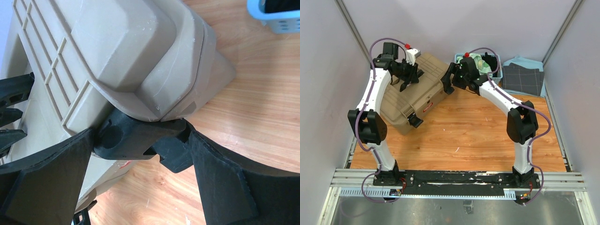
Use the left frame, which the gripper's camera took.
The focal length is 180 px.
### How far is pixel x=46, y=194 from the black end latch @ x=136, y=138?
5.7 cm

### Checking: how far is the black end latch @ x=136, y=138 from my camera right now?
11.9 cm

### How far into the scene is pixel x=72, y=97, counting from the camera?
14.0 cm

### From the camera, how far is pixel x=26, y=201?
7.1 cm

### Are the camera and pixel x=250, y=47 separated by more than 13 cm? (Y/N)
Y

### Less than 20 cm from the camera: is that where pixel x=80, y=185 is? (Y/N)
Y

